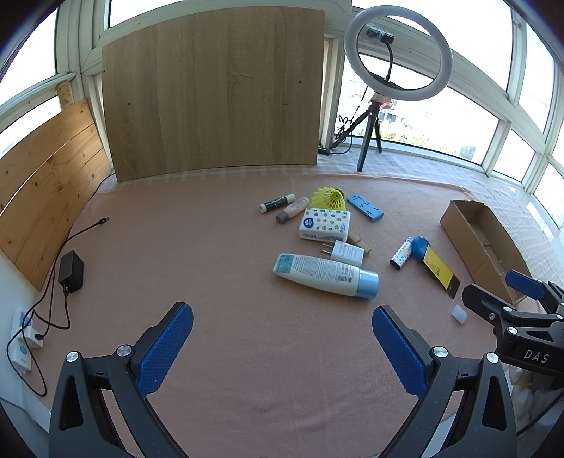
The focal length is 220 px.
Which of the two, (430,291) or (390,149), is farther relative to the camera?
(390,149)

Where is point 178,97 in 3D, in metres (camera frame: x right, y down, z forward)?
(-0.236, -0.323, 0.370)

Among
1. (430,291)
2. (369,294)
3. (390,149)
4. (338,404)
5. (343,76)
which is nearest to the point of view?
(338,404)

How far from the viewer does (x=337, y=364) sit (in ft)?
0.726

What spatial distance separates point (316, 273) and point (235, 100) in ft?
1.317

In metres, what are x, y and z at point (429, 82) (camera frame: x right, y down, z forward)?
(0.339, -0.366, 0.316)

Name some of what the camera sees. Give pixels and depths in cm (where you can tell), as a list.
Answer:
- wooden board (215, 88): 37.4 cm
- tissue pack (325, 224): 32.8 cm
- white charger (347, 253): 30.5 cm
- blue holder (365, 207): 40.5 cm
- yellow shuttlecock (330, 199): 35.9 cm
- open cardboard box (483, 243)

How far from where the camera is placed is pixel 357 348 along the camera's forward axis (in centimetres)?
23.3

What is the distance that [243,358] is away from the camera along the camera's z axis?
223mm

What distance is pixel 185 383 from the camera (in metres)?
0.194

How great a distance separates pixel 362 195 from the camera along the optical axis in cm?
44.1

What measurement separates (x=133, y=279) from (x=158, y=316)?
0.086m

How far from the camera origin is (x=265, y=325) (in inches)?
9.97

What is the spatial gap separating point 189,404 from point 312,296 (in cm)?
21.2

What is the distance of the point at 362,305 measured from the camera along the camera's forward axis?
274mm

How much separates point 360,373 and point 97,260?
46.3cm

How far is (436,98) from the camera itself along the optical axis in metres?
0.511

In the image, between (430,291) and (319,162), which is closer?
(430,291)
